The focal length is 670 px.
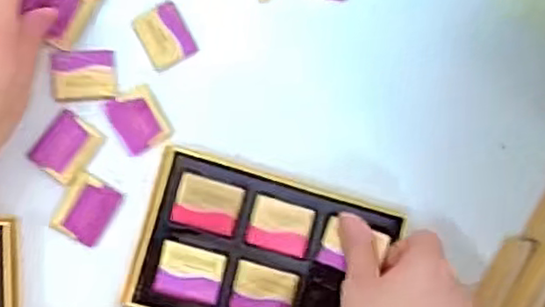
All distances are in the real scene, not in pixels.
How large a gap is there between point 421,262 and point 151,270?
159 mm

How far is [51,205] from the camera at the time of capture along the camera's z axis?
420 mm

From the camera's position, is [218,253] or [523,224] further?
[523,224]

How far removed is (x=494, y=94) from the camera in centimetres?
50.9

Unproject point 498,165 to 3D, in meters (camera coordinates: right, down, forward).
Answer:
(0.165, 0.009, 0.508)

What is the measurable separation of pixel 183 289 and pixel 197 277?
11 mm

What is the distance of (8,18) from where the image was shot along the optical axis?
14.49 inches

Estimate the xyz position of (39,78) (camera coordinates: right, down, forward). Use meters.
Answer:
(-0.151, -0.049, 0.429)

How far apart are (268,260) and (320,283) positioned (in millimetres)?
40

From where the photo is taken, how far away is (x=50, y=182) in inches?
16.61

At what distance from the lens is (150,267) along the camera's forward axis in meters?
0.410

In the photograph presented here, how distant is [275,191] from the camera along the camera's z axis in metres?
0.435

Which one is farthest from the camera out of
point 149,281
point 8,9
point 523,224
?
point 523,224

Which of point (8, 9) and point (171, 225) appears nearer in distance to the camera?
point (8, 9)

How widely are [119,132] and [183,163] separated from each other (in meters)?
0.053

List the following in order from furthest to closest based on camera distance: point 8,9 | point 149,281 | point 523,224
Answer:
1. point 523,224
2. point 149,281
3. point 8,9

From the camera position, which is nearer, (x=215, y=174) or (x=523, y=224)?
(x=215, y=174)

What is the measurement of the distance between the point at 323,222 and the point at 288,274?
41 millimetres

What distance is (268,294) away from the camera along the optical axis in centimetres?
42.6

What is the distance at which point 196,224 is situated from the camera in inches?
16.45

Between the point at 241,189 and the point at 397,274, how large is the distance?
108mm

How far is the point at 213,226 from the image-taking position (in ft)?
1.378

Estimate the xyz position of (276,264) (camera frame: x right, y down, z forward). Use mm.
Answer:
(2, 71, 431)
